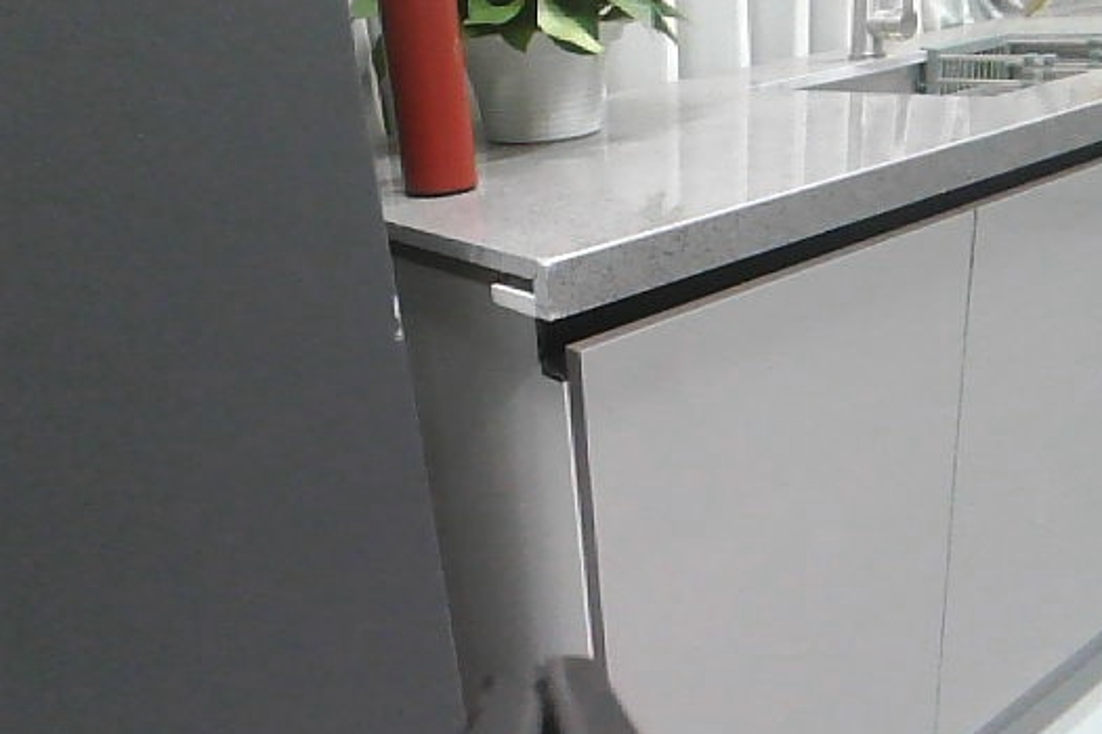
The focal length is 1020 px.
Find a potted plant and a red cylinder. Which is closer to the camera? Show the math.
Potted plant: at (538, 30), depth ≈ 103.5 cm
Red cylinder: at (422, 74), depth ≈ 85.0 cm
Depths: 85.0 < 103.5
Answer: red cylinder
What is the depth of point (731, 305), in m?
0.79
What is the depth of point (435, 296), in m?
0.79
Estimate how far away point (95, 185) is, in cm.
44.4
